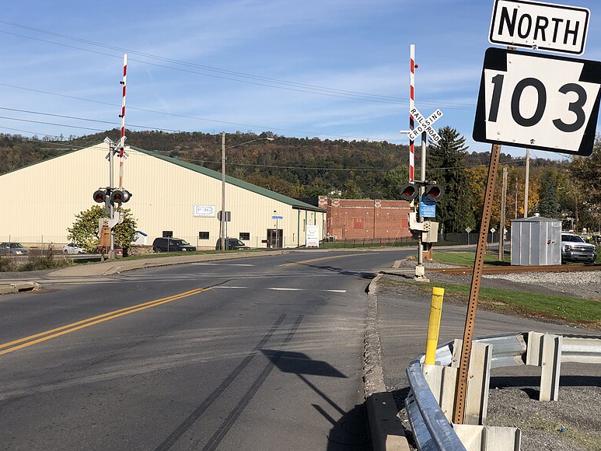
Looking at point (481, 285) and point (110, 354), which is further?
point (481, 285)

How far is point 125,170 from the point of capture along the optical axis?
69699 millimetres

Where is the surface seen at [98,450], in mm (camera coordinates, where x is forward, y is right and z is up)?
(5830, -1741, -1939)

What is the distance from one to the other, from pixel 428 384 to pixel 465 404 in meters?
0.74

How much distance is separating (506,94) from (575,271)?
33007 mm

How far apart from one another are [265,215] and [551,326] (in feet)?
188

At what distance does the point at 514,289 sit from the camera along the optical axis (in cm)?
2524

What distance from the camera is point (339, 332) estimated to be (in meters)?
12.8

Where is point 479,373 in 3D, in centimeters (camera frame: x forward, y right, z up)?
(613, 162, -134)

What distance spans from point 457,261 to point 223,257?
15.3 metres

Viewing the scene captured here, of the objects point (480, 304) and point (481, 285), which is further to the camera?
point (481, 285)

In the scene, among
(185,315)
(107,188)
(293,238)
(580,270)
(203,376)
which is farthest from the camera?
(293,238)

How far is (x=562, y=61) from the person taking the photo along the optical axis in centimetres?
521

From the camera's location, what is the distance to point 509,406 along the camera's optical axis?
721 cm

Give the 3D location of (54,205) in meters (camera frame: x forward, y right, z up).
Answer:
(69.22, -25.16, 2.03)

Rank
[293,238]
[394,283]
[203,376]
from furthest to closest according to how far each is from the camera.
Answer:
[293,238] → [394,283] → [203,376]

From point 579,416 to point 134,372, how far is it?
212 inches

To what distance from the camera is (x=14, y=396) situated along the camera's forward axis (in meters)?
7.54

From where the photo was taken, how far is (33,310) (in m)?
14.8

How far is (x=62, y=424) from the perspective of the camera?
6.57 meters

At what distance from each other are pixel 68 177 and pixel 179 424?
6692 cm

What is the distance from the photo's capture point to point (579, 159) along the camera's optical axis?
177 feet

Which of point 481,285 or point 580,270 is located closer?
point 481,285
